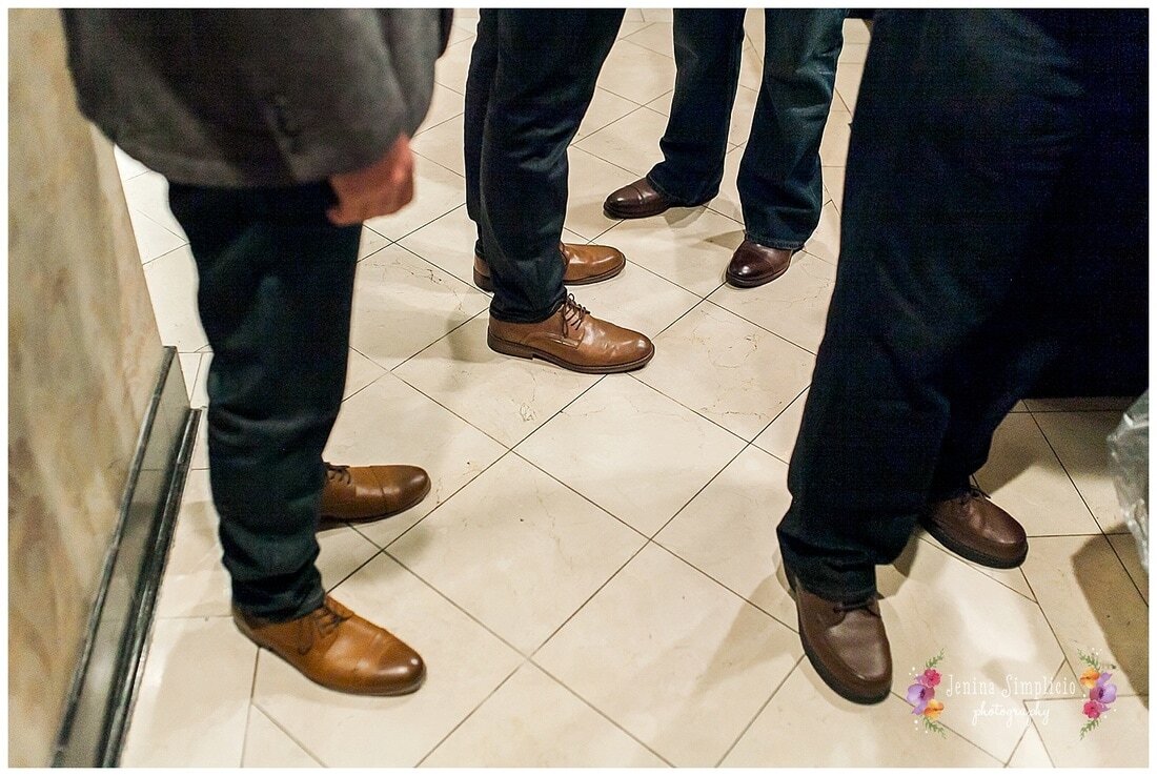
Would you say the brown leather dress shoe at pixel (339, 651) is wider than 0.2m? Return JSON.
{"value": false}
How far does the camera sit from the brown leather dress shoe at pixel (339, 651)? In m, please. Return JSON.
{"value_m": 2.02}
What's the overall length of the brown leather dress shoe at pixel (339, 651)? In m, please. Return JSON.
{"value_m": 0.30}
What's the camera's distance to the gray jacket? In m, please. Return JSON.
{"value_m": 1.49}
